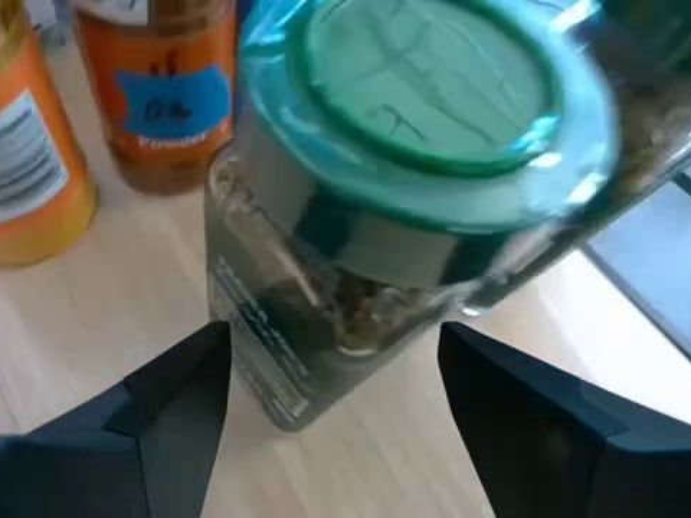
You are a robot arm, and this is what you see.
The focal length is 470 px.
finger-to-green-lidded jar at (415, 189) gap:
6.4 cm
